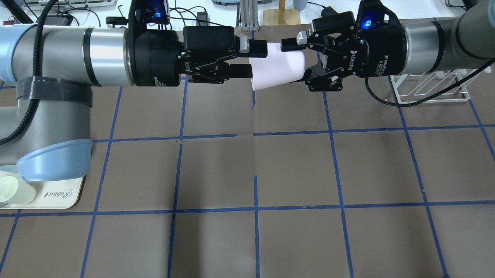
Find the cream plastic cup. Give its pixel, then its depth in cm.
(9, 185), 80.4 cm
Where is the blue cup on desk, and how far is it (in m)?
(299, 5), 1.181 m
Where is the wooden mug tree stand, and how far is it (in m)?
(280, 16), 1.141 m
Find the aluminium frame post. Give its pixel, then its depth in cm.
(249, 8), 97.4 cm
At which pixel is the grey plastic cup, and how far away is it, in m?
(26, 193), 0.797 m
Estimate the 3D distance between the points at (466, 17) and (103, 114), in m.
0.995
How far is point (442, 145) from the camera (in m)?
0.832
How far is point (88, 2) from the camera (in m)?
1.285
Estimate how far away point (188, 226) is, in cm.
77.5
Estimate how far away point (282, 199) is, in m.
0.794
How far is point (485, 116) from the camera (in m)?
0.867
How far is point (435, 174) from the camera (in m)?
0.797
